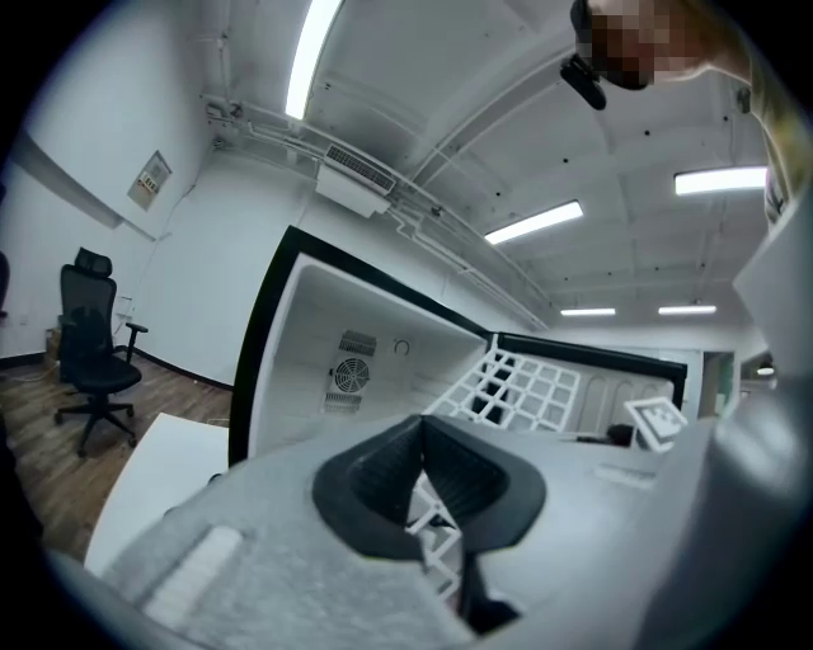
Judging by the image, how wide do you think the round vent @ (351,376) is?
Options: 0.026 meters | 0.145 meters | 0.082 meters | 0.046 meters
0.082 meters
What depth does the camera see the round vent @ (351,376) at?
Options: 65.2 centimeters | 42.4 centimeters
42.4 centimeters
